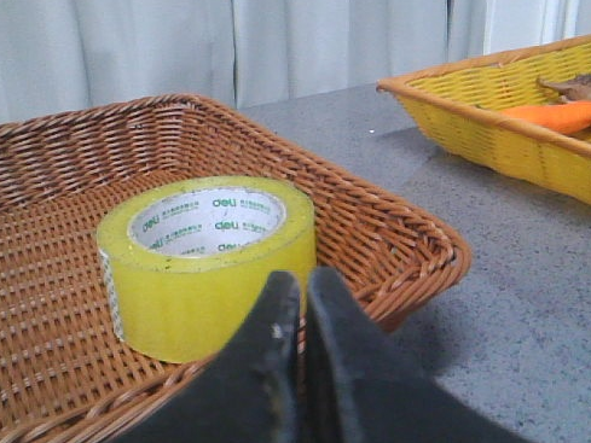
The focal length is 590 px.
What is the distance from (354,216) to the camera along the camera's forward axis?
1.072 feet

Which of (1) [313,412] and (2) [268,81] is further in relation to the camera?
(2) [268,81]

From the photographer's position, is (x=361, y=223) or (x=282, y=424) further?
(x=361, y=223)

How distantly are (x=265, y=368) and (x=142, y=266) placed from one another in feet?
0.649

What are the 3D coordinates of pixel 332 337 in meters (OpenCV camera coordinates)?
(0.005, 0.016, 0.085)

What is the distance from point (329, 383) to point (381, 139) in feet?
1.720

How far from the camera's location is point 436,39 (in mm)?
827

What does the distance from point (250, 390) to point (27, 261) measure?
34.5 centimetres

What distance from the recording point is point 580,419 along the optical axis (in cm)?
26.5

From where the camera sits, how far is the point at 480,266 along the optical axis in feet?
1.223

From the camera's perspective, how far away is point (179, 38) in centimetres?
61.4

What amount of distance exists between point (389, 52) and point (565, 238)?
1.546 feet

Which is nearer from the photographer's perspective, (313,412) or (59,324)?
(313,412)

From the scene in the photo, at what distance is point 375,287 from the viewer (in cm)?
24.2

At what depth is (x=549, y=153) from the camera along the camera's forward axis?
16.01 inches

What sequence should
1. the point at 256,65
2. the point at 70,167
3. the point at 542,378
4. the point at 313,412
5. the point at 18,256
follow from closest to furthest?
the point at 313,412, the point at 542,378, the point at 18,256, the point at 70,167, the point at 256,65

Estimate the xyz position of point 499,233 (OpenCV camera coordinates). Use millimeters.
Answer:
(138, 8, 406)

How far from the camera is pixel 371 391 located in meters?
0.071

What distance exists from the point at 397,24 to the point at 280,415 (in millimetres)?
795

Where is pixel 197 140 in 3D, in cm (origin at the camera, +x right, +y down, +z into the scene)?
(-8.0, -6.6, 48.0)

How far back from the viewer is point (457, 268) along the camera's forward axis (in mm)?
254

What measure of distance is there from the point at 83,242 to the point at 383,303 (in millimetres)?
236

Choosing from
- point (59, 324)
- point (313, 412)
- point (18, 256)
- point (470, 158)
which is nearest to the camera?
point (313, 412)
